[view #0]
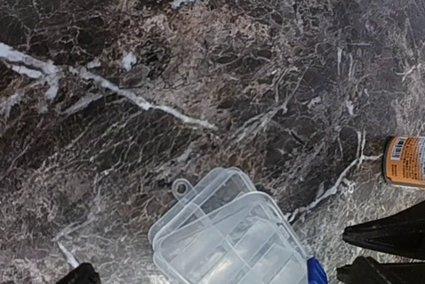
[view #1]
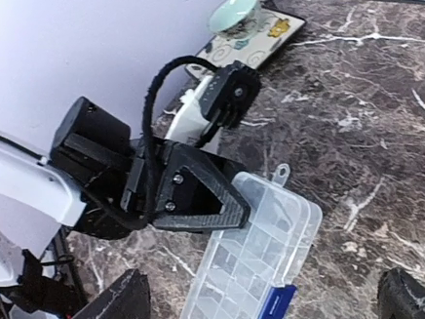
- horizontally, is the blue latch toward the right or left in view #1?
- Right.
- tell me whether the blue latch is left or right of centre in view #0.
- Right.
